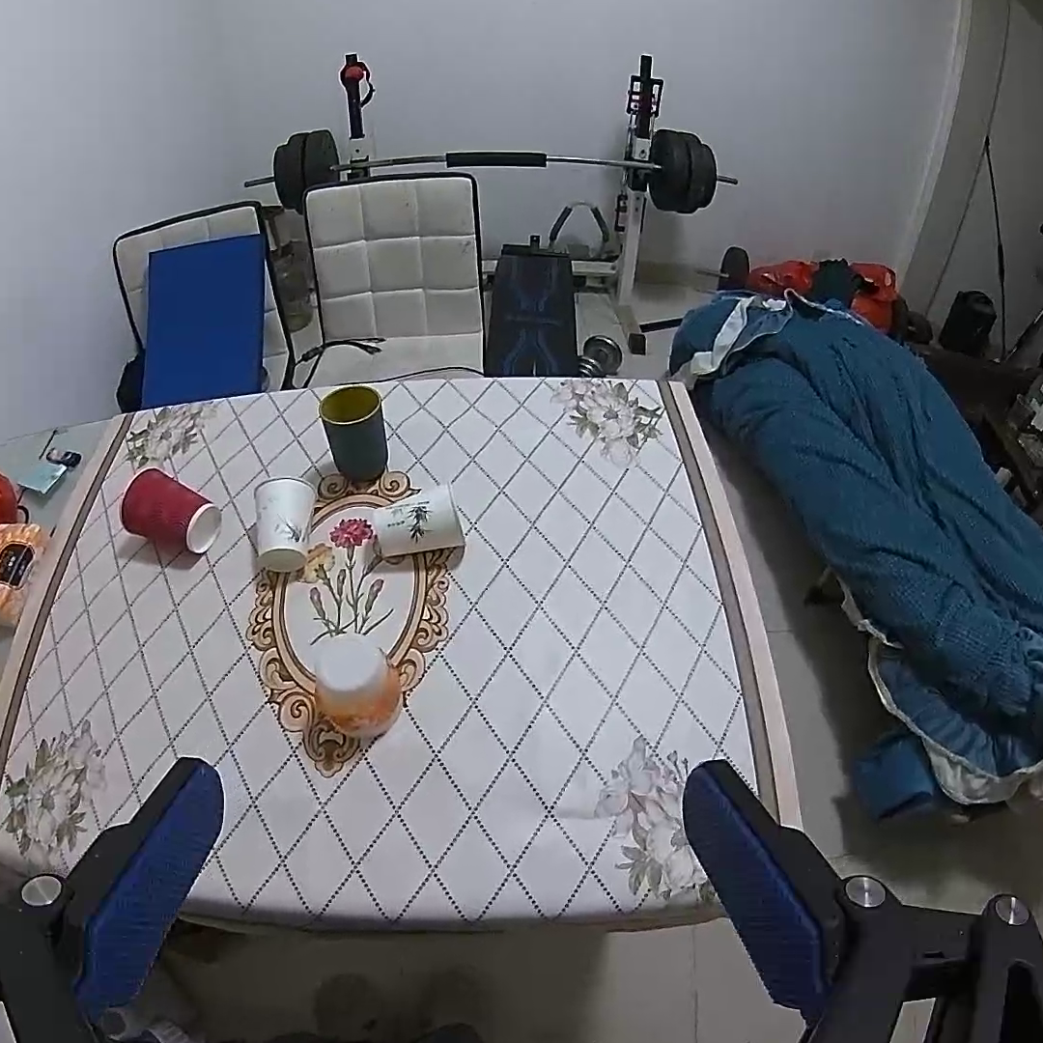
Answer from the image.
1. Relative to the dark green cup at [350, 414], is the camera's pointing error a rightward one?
Yes.
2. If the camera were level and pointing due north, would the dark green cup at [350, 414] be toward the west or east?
West.
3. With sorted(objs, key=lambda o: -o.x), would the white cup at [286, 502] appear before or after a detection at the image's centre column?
After.
